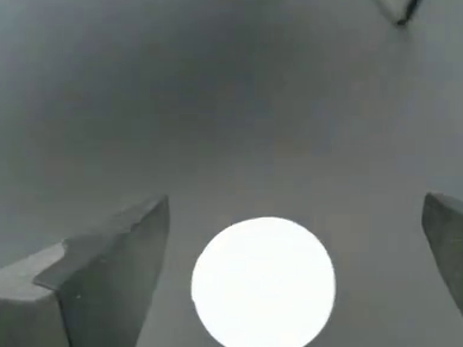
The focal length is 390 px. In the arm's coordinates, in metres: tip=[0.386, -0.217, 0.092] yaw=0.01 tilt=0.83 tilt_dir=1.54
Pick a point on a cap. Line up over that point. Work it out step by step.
Cap: at (263, 286)
Going straight down, the gripper lands at: (283, 239)
Offset right in the image: about -0.007 m
Offset up in the image: about -0.016 m
Image right, in the arm's axes = (cos(yaw), sin(yaw)) = (cos(0.01), sin(0.01)) = (1.000, 0.010)
Image up, in the arm's axes = (-sin(yaw), cos(yaw)) = (-0.010, 1.000)
Move = offset right * image right + offset up * image up = -0.007 * (1.000, 0.010) + (-0.016) * (-0.010, 1.000) = (-0.007, -0.016) m
Goal = tip + move = (0.386, -0.217) + (-0.007, -0.016) = (0.379, -0.233) m
Length of the move = sqrt((-0.007)^2 + (-0.016)^2) = 0.017 m
Already lined up (within 0.02 m)? 0.017 < 0.02, so yes
